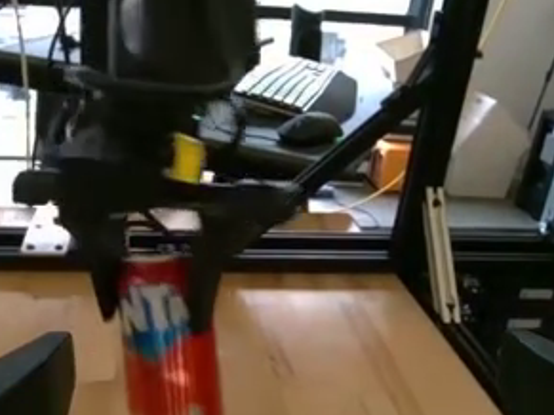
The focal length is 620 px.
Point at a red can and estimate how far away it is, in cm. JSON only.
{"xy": [174, 398], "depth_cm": 39.1}
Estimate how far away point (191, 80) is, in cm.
29.9
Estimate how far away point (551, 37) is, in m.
3.24
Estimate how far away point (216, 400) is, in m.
0.41
